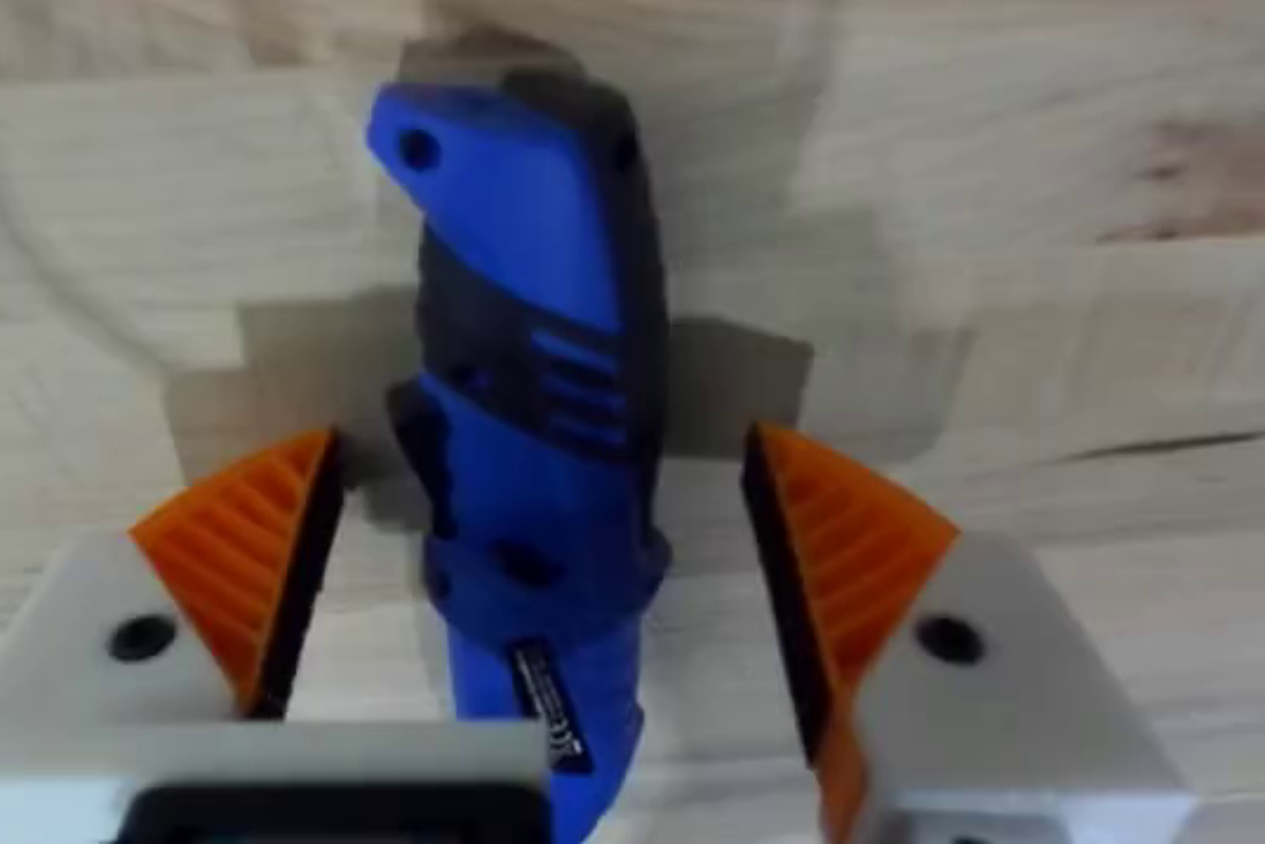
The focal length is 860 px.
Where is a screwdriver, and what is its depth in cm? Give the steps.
Location: (532, 445)
Edge pixels: (401, 445), (666, 425)
Span in pixels = √((666 - 401)² + (445 - 425)²) = 266 px
Real span ≈ 5.2 cm
Distance from the camera = focal length · real span / span in pixels = 860 · 5.2 / 266 = 16.8 cm
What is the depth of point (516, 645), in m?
0.187
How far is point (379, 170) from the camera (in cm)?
16.6
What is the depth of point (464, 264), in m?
0.142
